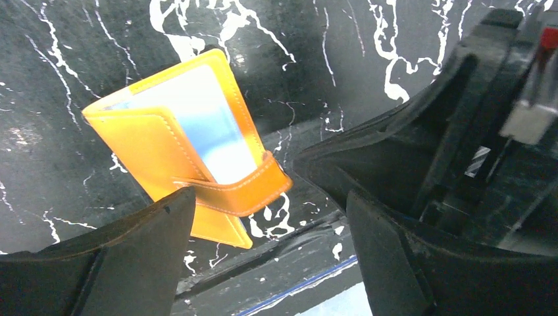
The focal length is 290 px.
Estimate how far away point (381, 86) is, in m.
0.23
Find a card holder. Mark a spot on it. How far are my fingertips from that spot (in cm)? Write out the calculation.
Where the fingertips would meet: at (269, 194), depth ≈ 14.9 cm
Card holder: at (157, 159), depth ≈ 15.3 cm
Ahead = object depth - fingertip depth = 15.3 - 14.9 = 0.4 cm
Right of the fingertips ≈ -6.0 cm
Down from the fingertips ≈ -1.8 cm
Straight-line distance = sqrt(ahead^2 + right^2 + down^2) = sqrt(0.4^2 + (-6.0)^2 + (-1.8)^2) = 6.3 cm
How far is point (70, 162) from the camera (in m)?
0.17
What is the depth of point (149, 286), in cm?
9.7
